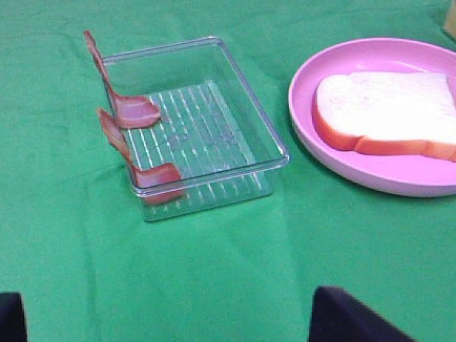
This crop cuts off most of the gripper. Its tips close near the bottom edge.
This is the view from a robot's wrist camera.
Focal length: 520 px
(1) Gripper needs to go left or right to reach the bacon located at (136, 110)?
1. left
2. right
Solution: 1
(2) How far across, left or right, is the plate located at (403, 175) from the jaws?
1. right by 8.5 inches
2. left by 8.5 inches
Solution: 1
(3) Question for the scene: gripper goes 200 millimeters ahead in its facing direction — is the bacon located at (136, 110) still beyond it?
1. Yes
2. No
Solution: 1
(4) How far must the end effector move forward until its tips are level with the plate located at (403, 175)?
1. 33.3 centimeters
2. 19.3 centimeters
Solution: 1
